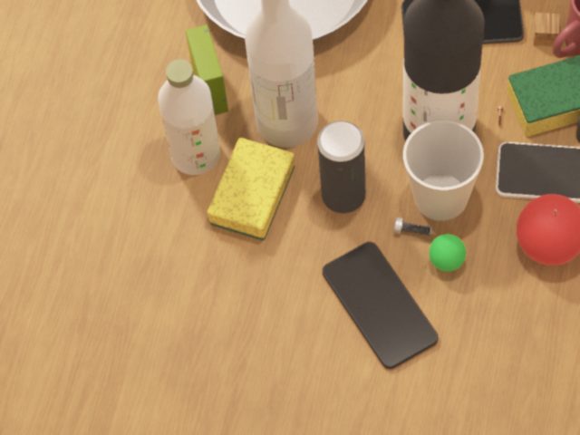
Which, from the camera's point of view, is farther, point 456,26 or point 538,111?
point 538,111

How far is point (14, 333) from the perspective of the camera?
204.3cm

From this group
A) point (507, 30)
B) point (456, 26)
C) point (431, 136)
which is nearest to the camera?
point (456, 26)

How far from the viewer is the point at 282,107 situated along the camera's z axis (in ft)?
6.75

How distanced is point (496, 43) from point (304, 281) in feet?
1.31

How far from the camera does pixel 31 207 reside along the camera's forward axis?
6.952 ft

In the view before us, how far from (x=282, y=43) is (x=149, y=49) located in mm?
309

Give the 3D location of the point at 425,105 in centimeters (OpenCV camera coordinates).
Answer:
(15.5, -12.8, 201.3)

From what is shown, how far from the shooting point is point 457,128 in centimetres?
202.9

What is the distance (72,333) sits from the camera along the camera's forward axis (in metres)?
2.04

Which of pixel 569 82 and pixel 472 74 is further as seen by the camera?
pixel 569 82

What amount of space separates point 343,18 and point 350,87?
9.9cm

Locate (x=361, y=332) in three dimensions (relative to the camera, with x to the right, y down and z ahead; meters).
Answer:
(0.081, 0.131, 2.015)

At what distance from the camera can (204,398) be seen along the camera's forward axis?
6.539 ft

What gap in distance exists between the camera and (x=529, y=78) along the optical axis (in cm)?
212.3

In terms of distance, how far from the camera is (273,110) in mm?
2065

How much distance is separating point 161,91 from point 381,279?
333 millimetres
